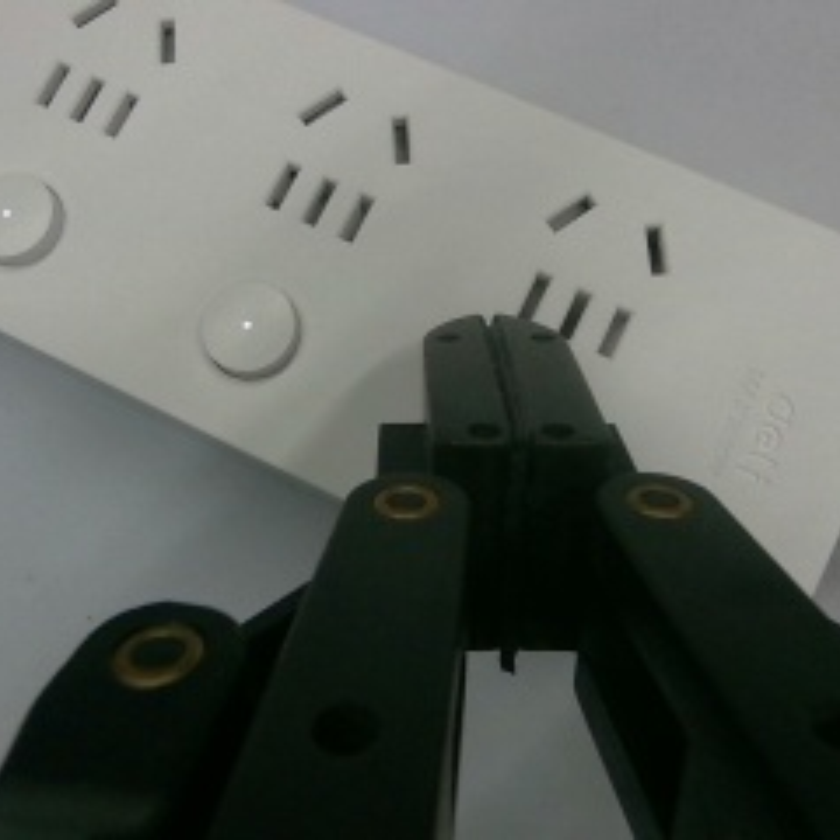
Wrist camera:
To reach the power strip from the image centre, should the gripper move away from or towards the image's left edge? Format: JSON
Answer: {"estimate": "towards"}
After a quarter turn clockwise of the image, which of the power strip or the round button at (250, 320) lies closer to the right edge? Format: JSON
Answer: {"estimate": "the power strip"}
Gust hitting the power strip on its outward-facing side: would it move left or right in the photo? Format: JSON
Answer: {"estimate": "right"}
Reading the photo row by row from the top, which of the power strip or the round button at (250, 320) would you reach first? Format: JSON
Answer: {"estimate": "the power strip"}
